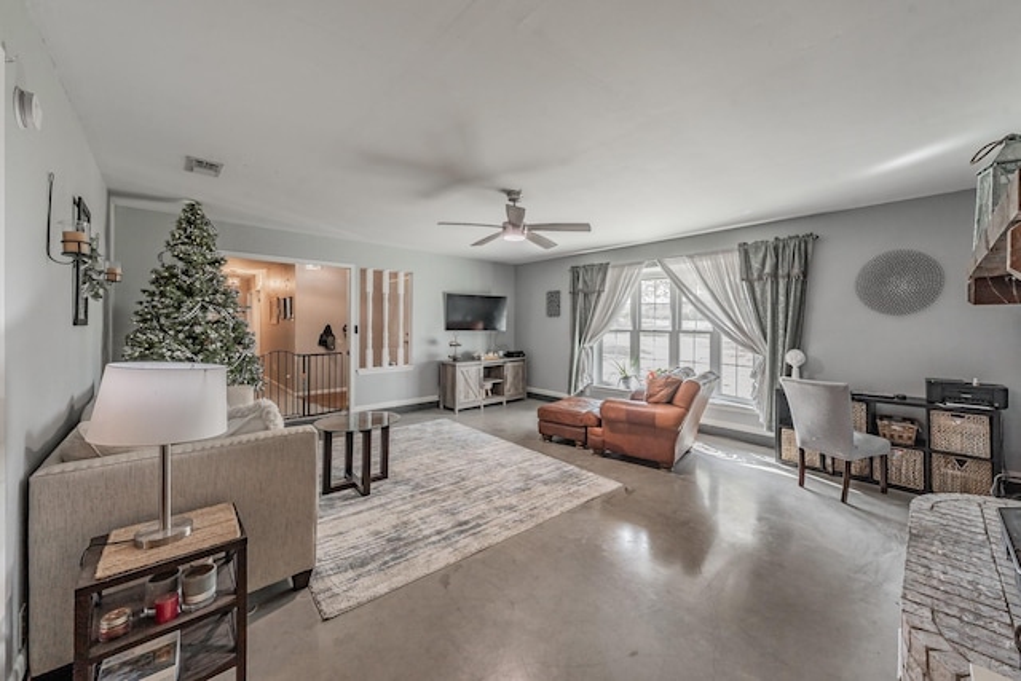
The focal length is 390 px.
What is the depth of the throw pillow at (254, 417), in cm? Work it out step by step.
Endpoints: (226, 432), (284, 423)
True span: about 32.3 cm
Span in the image = sqrt((284 - 226)^2 + (432 - 423)^2) = 59 px
Depth = focal length * true span / span in the image = 390 * 32.3 / 59 = 213.5 cm
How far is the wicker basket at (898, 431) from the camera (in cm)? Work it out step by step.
Endpoints: (877, 428), (920, 432)
True span: about 36.3 cm
Span in the image = sqrt((920 - 877)^2 + (432 - 428)^2) = 43 px
Depth = focal length * true span / span in the image = 390 * 36.3 / 43 = 329.2 cm
